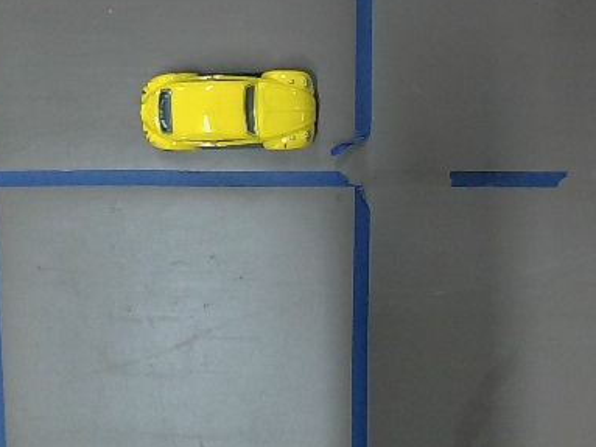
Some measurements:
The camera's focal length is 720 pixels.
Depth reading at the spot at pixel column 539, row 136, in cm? Estimated at 45.3 cm.
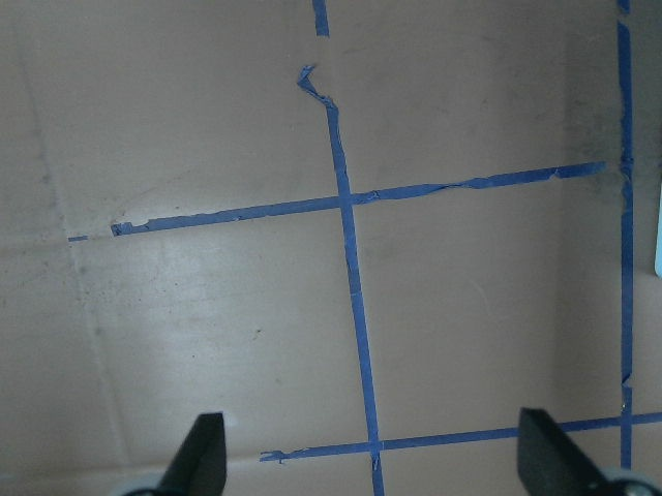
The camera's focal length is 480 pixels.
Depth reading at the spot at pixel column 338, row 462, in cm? Estimated at 47.1 cm.
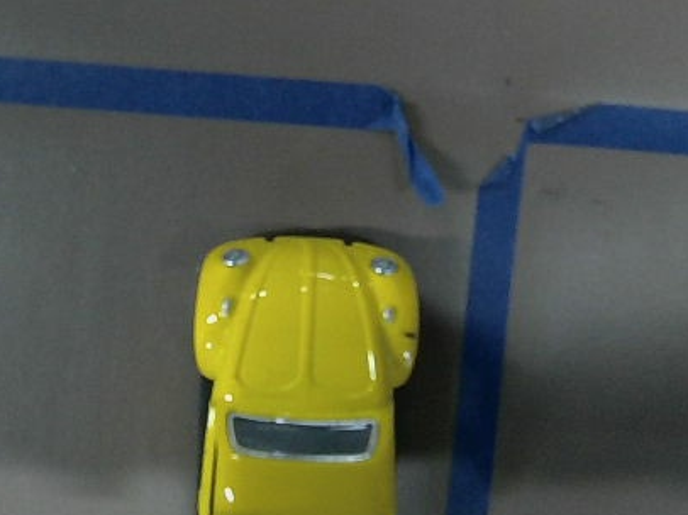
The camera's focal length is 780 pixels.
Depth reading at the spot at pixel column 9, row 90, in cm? Estimated at 17.8 cm.
